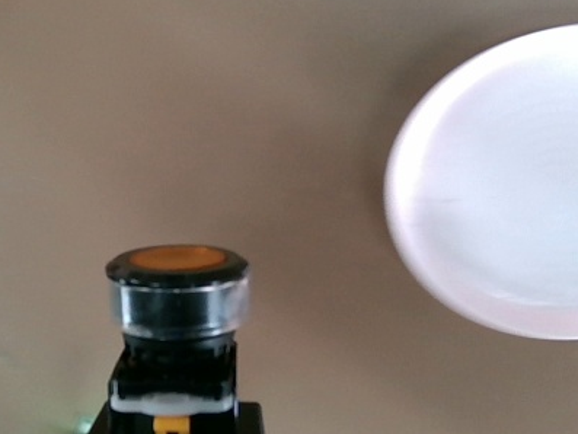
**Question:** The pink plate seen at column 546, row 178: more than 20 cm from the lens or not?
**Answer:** Yes

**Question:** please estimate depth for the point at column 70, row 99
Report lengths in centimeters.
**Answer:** The camera is 42.6 cm from the point at column 70, row 99.

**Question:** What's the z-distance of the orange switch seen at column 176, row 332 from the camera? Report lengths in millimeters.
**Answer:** 123 mm or so.

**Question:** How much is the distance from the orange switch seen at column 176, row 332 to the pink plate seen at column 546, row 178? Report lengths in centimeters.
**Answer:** The distance is about 28.4 cm.

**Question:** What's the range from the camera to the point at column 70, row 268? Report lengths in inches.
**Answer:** The point at column 70, row 268 sits about 19.6 in away.

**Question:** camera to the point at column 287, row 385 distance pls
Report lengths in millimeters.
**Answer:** It's roughly 472 mm from the lens.

